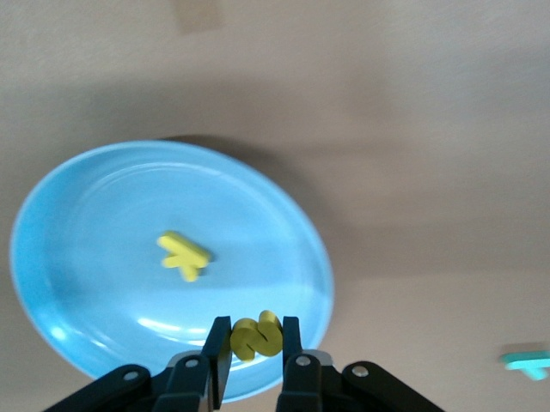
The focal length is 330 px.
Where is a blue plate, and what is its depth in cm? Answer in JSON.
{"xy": [98, 293], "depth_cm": 23.0}
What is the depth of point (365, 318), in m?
0.24
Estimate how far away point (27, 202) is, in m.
0.18
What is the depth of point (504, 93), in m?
0.18
